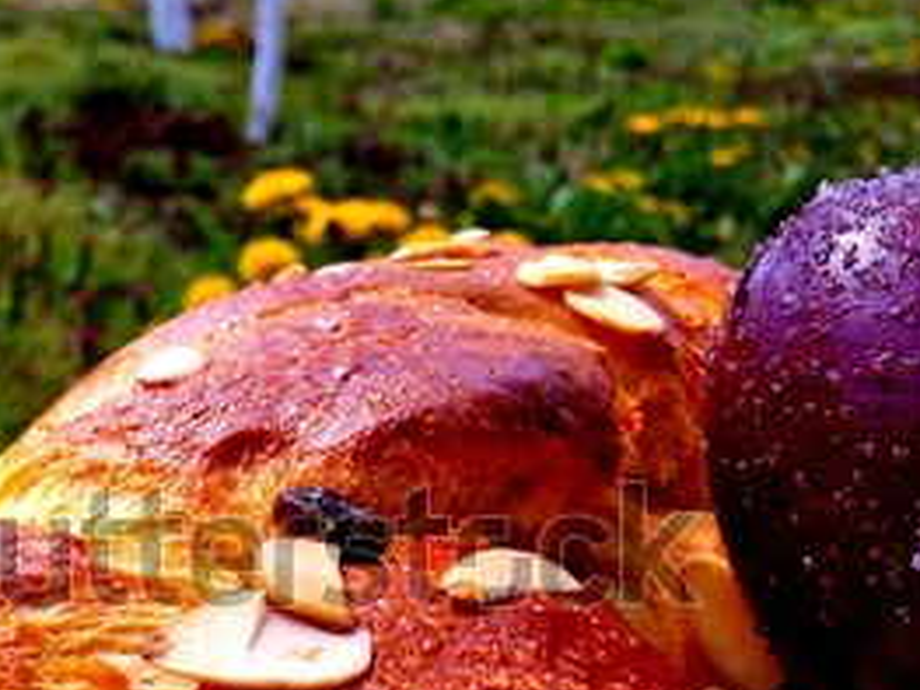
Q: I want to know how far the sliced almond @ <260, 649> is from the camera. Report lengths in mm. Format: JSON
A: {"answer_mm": 220}
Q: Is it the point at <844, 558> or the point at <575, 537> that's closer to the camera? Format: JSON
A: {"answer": "point at <844, 558>"}
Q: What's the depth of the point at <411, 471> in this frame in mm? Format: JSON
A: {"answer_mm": 237}
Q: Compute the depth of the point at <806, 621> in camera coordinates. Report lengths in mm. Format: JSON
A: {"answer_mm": 218}
